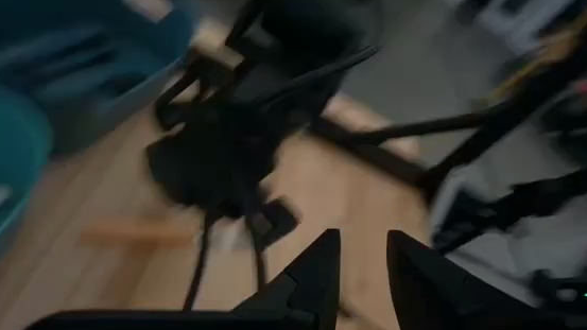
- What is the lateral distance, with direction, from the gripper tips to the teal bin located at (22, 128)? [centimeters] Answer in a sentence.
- In the left-right direction, the teal bin located at (22, 128) is displaced from the claw by 27.4cm to the left.
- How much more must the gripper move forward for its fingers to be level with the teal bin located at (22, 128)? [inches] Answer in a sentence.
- The forward offset of the teal bin located at (22, 128) from the gripper's fingertips along the gripper's pointing direction is 7.3in.
